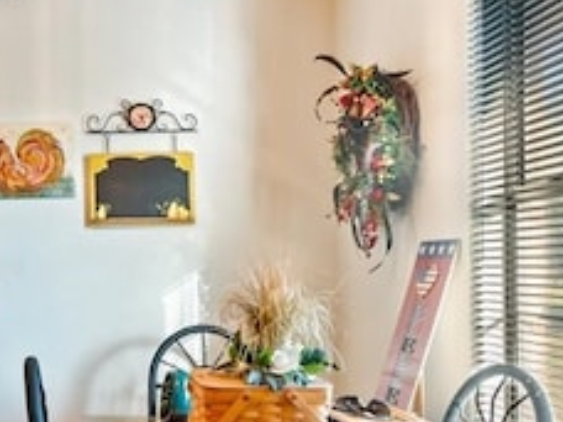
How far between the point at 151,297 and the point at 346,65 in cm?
124

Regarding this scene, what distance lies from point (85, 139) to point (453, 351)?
1640mm

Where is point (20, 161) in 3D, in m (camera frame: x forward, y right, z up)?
(2.79, -1.09, 0.22)

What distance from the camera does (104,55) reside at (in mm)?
2967

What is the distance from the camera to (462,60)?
2.29 meters

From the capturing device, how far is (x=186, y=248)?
117 inches

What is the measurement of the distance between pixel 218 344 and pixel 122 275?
0.51 metres

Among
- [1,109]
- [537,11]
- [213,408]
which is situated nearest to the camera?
[213,408]

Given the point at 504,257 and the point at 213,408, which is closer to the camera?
the point at 213,408

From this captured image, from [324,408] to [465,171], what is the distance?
3.11ft

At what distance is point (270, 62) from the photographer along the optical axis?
320 centimetres

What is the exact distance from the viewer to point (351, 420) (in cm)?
164

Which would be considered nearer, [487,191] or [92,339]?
[487,191]

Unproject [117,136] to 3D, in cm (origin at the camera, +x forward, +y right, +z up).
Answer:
(293, -70, 31)

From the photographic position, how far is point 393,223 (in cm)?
264

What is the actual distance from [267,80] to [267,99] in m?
0.09

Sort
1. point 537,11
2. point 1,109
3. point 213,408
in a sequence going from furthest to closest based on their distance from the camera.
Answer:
1. point 1,109
2. point 537,11
3. point 213,408

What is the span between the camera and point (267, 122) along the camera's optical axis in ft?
10.3

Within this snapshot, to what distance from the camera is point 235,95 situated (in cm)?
313

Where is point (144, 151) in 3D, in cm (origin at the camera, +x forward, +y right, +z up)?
(296, -59, 25)

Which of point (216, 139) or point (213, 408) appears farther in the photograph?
point (216, 139)

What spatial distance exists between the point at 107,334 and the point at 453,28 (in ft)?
5.46

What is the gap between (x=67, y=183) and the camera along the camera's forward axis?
9.32ft
